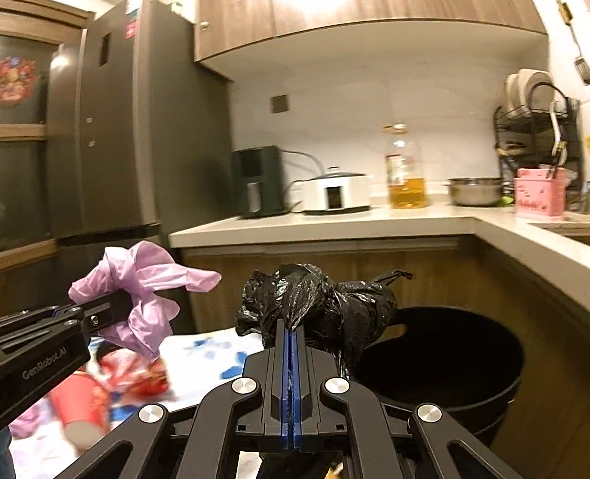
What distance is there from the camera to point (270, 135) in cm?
140.5

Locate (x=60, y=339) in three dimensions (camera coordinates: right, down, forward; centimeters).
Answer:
(-9.0, 3.7, 8.2)

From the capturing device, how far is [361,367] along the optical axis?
377 mm

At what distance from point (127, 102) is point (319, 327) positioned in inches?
40.41

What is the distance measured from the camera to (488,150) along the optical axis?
112.5 centimetres

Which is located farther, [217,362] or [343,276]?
[343,276]

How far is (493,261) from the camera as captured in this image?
617 millimetres

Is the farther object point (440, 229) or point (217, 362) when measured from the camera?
point (440, 229)

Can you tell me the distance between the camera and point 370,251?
0.823m

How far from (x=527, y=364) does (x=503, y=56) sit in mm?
1396

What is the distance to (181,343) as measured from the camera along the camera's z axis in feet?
1.688

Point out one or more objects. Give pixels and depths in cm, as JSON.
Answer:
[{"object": "scrunched black plastic bag", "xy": [317, 308], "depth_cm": 12.9}, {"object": "round black plastic bin", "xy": [453, 368], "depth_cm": 36.6}]

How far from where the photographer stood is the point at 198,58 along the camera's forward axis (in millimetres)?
1067

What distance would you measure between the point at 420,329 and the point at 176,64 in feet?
4.011

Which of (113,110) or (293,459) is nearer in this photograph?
(293,459)

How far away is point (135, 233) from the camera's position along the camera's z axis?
889mm

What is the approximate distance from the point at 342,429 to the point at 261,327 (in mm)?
73

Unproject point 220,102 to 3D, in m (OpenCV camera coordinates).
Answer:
(-0.366, -0.688, 1.335)
